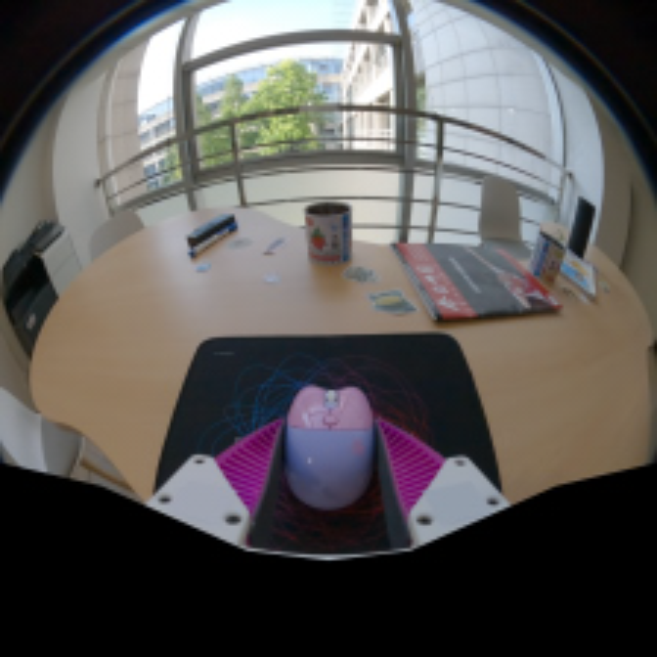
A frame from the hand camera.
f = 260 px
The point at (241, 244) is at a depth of 47 cm.
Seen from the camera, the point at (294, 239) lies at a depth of 47 cm.
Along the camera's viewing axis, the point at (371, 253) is 42 cm out.
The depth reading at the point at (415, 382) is 23 cm.
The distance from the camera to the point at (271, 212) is 160 cm.
